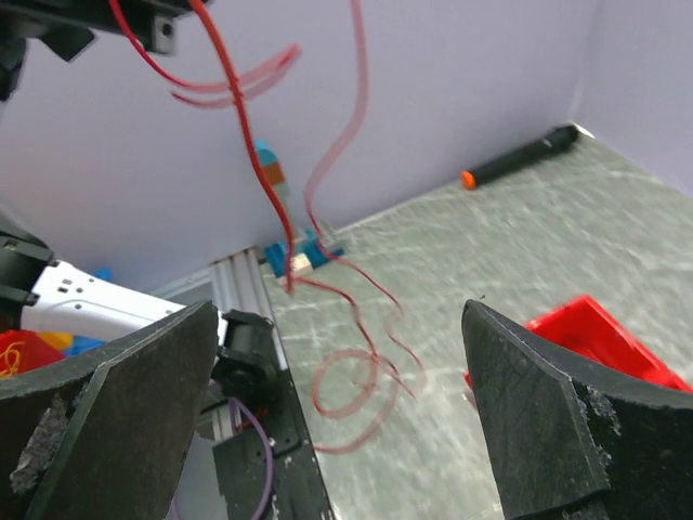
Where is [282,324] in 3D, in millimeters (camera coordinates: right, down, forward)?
(-118, 108, 689)

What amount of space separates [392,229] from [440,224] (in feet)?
0.28

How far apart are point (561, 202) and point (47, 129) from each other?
2.620 ft

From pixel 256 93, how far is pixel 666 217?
671 millimetres

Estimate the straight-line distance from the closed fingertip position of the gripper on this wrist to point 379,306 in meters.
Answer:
0.53

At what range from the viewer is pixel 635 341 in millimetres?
474

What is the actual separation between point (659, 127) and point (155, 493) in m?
0.87

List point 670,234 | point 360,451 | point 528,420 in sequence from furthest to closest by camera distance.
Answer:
1. point 670,234
2. point 360,451
3. point 528,420

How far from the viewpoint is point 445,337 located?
614 mm

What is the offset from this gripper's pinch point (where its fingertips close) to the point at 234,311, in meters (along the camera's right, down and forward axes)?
(-0.144, 0.048, 0.377)

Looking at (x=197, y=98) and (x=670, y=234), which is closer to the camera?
(x=197, y=98)

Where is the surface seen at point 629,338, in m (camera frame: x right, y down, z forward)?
(0.312, 0.092, 0.478)

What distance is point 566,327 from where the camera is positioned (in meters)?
0.54

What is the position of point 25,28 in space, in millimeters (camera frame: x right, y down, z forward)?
(-188, -131, 241)

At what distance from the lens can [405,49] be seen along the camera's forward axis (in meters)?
0.66

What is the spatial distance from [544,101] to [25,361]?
0.94 m

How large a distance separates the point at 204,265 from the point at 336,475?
0.47m

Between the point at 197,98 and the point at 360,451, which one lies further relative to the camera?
the point at 197,98

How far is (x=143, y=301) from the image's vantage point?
1.527 ft

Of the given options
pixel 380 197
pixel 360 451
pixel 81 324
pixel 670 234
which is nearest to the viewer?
pixel 81 324

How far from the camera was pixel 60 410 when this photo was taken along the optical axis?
0.07 m

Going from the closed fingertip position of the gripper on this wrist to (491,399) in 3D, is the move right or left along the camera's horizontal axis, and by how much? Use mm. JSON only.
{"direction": "right", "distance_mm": 44}

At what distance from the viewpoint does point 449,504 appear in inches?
18.66

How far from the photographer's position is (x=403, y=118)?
2.430 ft

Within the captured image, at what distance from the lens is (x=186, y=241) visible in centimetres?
75.6

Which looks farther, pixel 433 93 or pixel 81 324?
pixel 433 93

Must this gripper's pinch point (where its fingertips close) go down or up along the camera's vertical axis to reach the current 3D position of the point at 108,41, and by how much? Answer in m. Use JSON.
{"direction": "up", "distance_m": 0.286}
